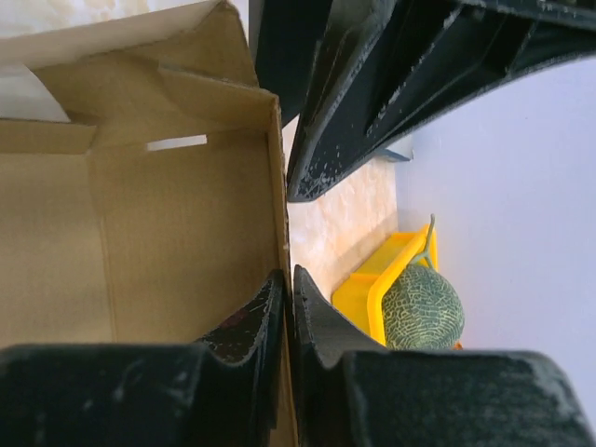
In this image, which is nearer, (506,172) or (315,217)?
(315,217)

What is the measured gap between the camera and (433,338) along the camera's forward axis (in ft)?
1.307

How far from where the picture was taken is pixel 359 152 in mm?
128

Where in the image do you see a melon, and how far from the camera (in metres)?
[424,308], 0.398 metres

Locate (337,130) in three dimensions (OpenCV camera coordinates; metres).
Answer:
(0.013, -0.030, 0.116)

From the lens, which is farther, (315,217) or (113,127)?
(315,217)

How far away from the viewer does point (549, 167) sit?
0.485 metres

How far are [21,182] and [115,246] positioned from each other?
4.9 centimetres

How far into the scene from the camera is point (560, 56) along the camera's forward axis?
4.66 inches

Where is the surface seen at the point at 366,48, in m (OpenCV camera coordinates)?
(0.017, -0.045, 0.092)

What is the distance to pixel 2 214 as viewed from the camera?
160mm

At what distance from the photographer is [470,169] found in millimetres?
538

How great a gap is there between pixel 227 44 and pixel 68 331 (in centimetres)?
15.9

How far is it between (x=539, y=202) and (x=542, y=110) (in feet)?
0.403

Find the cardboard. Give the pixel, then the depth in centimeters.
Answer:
(169, 234), 17.8 centimeters

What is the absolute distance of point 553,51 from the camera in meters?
0.118

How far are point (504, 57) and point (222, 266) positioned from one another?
5.43 inches

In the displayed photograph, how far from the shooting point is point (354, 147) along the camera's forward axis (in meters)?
0.125

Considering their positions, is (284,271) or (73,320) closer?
(284,271)
